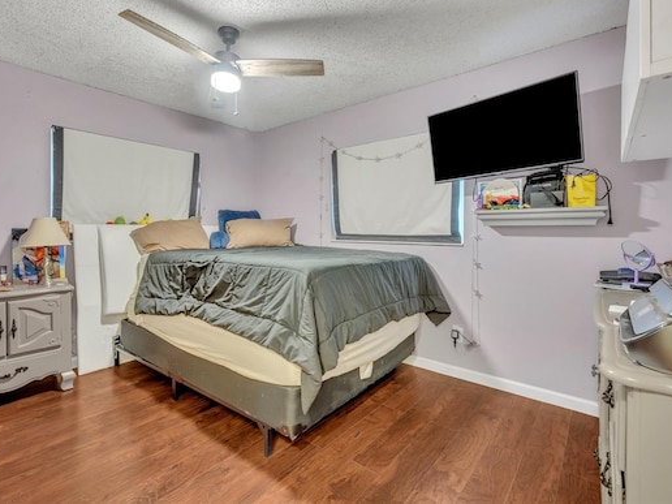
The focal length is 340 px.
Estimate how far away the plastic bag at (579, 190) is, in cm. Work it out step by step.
Edges: (581, 173), (581, 207)
Actual size: about 21.6 cm
Size in the image = 207 - 173 = 34 px
Distance = focal length * actual size / size in the image = 340 * 21.6 / 34 = 216.0 cm
